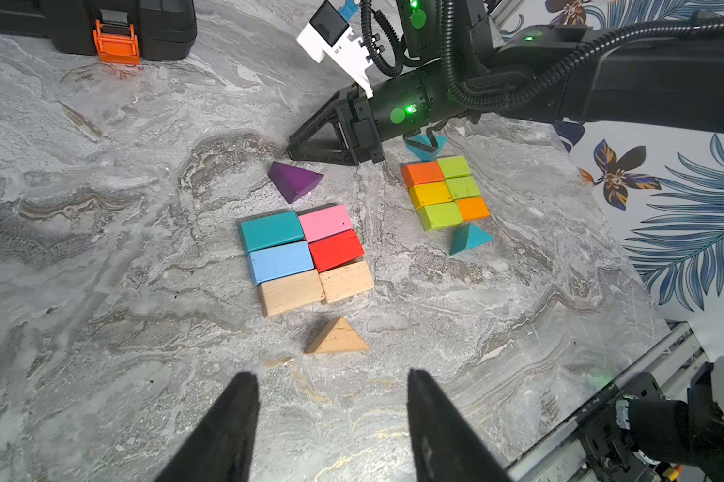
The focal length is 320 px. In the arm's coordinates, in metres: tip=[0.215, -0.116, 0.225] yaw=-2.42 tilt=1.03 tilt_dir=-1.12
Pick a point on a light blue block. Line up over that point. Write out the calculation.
Light blue block: pixel (275, 263)
Going straight down, the gripper lands at: (229, 393)
Offset right in the picture ≈ 0.025 m
Offset up in the picture ≈ 0.104 m
Picture right, in the arm's axes = (cos(yaw), sin(yaw)) = (cos(-2.42), sin(-2.42)) = (-0.751, -0.661)
Picture up, in the arm's axes = (-sin(yaw), cos(yaw)) = (0.661, -0.751)
Move = offset right × picture right + offset up × picture up = 0.025 × (-0.751, -0.661) + 0.104 × (0.661, -0.751) = (0.050, -0.095) m
Goal = tip + move = (0.215, -0.116) + (0.050, -0.095) = (0.265, -0.211) m
Length of the move = √(0.050² + (-0.095)²) = 0.107 m
Lined up before moving (within 0.02 m)? 0.107 ≥ 0.02, so no
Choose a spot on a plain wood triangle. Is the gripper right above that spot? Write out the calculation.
Plain wood triangle: pixel (336, 339)
Going straight down, the gripper lands at: (229, 393)
Offset right in the picture ≈ 0.092 m
Offset up in the picture ≈ 0.042 m
Picture right, in the arm's axes = (cos(yaw), sin(yaw)) = (cos(-2.42), sin(-2.42)) = (-0.751, -0.661)
Picture up, in the arm's axes = (-sin(yaw), cos(yaw)) = (0.661, -0.751)
Move = offset right × picture right + offset up × picture up = 0.092 × (-0.751, -0.661) + 0.042 × (0.661, -0.751) = (-0.041, -0.092) m
Goal = tip + move = (0.215, -0.116) + (-0.041, -0.092) = (0.174, -0.208) m
Length of the move = √((-0.041)² + (-0.092)²) = 0.101 m
Lined up (within 0.02 m)? 0.101 ≥ 0.02, so no
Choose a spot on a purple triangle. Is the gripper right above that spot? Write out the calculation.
Purple triangle: pixel (294, 180)
Going straight down, the gripper lands at: (229, 393)
Offset right in the picture ≈ 0.040 m
Offset up in the picture ≈ 0.197 m
Picture right, in the arm's axes = (cos(yaw), sin(yaw)) = (cos(-2.42), sin(-2.42)) = (-0.751, -0.661)
Picture up, in the arm's axes = (-sin(yaw), cos(yaw)) = (0.661, -0.751)
Move = offset right × picture right + offset up × picture up = 0.040 × (-0.751, -0.661) + 0.197 × (0.661, -0.751) = (0.100, -0.174) m
Goal = tip + move = (0.215, -0.116) + (0.100, -0.174) = (0.315, -0.290) m
Length of the move = √(0.100² + (-0.174)²) = 0.201 m
Lined up (within 0.02 m)? 0.201 ≥ 0.02, so no
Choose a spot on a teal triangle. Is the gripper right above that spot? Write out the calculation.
Teal triangle: pixel (472, 236)
Going straight down, the gripper lands at: (229, 393)
Offset right in the picture ≈ 0.277 m
Offset up in the picture ≈ 0.166 m
Picture right, in the arm's axes = (cos(yaw), sin(yaw)) = (cos(-2.42), sin(-2.42)) = (-0.751, -0.661)
Picture up, in the arm's axes = (-sin(yaw), cos(yaw)) = (0.661, -0.751)
Move = offset right × picture right + offset up × picture up = 0.277 × (-0.751, -0.661) + 0.166 × (0.661, -0.751) = (-0.098, -0.308) m
Goal = tip + move = (0.215, -0.116) + (-0.098, -0.308) = (0.117, -0.424) m
Length of the move = √((-0.098)² + (-0.308)²) = 0.323 m
Lined up (within 0.02 m)? 0.323 ≥ 0.02, so no
